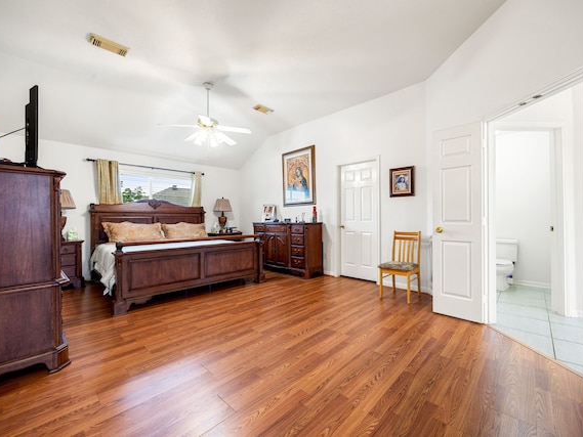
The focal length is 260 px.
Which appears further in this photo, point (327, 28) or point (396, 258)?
point (396, 258)

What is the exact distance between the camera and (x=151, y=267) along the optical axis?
10.8 ft

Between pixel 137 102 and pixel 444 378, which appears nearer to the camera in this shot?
pixel 444 378

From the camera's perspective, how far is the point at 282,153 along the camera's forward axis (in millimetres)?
5701

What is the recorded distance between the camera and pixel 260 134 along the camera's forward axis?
5833mm

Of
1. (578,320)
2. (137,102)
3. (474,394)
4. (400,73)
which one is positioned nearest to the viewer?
(474,394)

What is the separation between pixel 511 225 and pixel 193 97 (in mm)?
5468

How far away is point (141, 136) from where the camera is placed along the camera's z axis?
4973mm

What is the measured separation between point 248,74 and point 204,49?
0.68 meters

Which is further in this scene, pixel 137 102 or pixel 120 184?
pixel 120 184

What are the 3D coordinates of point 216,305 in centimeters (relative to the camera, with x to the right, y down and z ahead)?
(-92, 108, 328)

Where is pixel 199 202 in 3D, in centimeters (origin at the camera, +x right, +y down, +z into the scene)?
(-210, -37, 609)

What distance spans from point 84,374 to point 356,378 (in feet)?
6.14

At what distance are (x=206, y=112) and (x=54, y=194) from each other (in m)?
3.32

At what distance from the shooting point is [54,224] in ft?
6.30

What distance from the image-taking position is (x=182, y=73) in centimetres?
352

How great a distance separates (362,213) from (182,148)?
3934 millimetres

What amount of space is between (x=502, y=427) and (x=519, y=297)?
2925 millimetres

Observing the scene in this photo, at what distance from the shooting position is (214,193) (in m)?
6.50

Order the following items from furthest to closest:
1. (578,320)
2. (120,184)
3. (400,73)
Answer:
(120,184), (400,73), (578,320)

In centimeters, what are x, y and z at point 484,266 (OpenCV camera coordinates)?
(193, 48, 256)

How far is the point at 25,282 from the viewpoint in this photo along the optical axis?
1820mm

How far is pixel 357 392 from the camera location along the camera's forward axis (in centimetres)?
159
